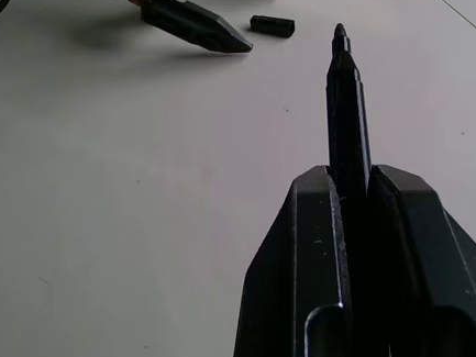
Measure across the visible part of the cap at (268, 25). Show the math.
Physical size ≈ 3.3 cm
Endpoints: (249, 23), (294, 29)
Apparent size = √((294 − 249)² + (29 − 23)²) = 45 px
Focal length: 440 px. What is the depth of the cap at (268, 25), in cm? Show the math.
Depth = focal length × physical size / apparent size = 440 × 3.3 / 45 = 32.3 cm
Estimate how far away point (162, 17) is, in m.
0.28
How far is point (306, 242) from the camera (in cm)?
6.6
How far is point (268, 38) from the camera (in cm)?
30.0
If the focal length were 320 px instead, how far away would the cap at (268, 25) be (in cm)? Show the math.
Depth = focal length × physical size / apparent size = 320 × 3.3 / 45 = 23.5 cm
